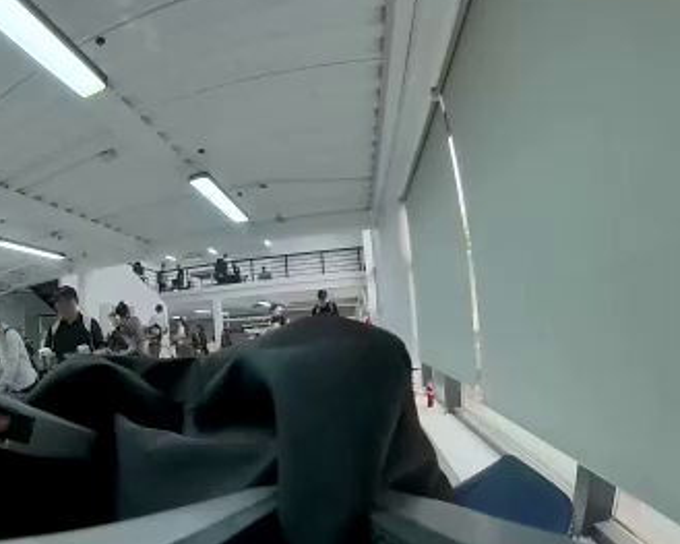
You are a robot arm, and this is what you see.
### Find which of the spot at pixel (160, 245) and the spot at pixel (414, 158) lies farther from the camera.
the spot at pixel (160, 245)

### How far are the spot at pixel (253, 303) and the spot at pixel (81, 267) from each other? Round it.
312cm

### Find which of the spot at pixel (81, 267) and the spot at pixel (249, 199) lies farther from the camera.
the spot at pixel (81, 267)

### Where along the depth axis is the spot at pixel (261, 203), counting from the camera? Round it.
400cm

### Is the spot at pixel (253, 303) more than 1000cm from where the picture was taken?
no

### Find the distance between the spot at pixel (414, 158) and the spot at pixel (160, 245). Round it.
402cm

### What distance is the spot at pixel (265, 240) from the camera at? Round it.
473cm

